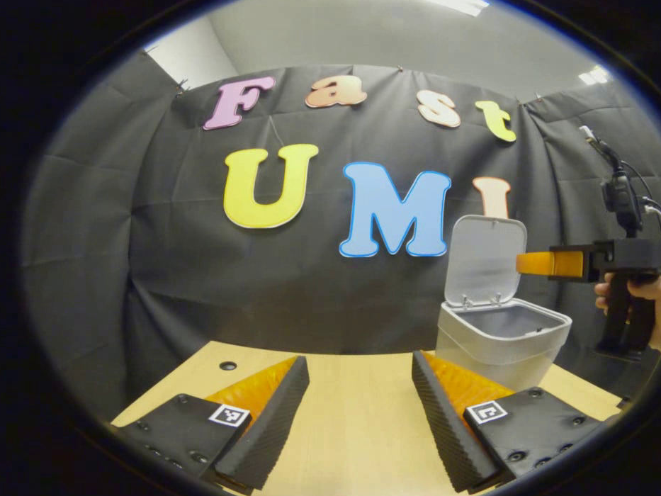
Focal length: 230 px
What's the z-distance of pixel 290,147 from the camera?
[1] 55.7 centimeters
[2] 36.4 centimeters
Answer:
1
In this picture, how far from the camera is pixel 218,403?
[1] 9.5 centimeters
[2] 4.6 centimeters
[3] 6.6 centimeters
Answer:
3
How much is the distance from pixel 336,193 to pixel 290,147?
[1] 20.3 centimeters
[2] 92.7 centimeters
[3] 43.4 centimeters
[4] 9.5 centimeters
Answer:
1
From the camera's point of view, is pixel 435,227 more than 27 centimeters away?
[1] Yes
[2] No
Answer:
1
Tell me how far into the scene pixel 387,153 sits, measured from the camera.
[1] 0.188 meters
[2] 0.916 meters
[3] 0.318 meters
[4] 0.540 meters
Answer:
4
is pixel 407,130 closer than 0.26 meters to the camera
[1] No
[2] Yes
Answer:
1
